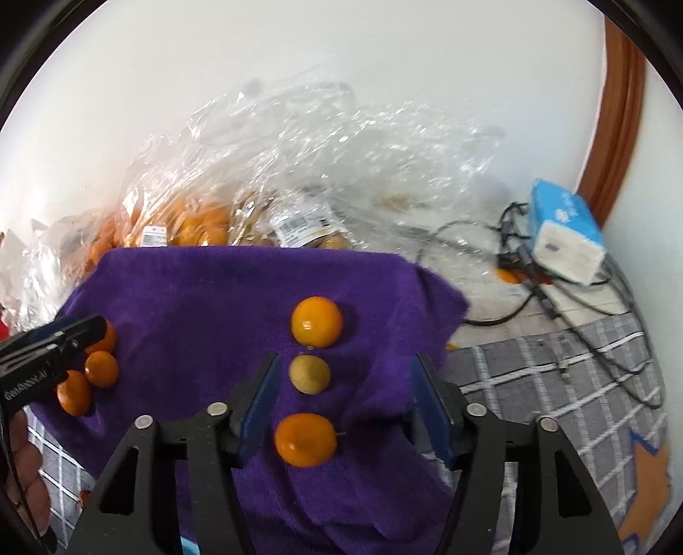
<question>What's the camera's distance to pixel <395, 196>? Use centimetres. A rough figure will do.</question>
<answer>Pixel <395, 196> sits about 25 centimetres away.</answer>
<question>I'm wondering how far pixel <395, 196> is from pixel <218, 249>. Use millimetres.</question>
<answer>Somewhere around 177 millimetres.</answer>
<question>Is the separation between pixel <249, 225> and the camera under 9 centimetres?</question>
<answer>Nope</answer>
